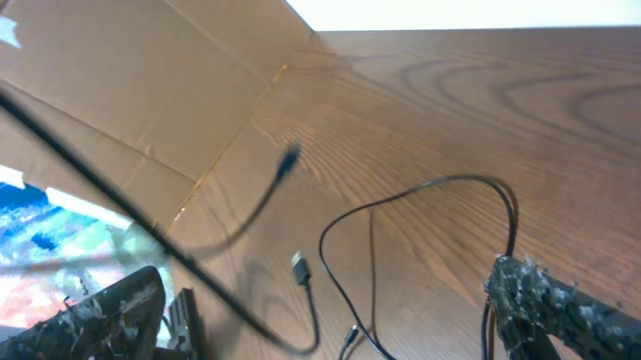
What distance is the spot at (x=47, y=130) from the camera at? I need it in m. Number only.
0.837
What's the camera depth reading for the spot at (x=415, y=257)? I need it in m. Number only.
0.402
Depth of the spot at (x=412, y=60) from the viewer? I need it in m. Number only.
0.598
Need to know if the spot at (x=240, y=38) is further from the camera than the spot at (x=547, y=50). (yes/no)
yes
